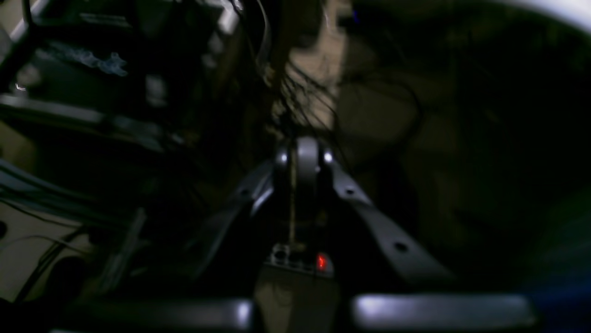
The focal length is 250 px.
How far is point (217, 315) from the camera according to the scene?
0.038 meters

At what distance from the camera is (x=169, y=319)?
0.038m

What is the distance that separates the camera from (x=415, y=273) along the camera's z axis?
0.055 meters

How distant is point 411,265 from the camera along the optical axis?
5.7 centimetres

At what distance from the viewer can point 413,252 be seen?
0.204 feet

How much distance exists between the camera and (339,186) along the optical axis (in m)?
0.090

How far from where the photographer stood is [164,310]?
0.123 ft

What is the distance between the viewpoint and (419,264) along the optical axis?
2.27 inches

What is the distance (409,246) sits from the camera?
0.210 feet
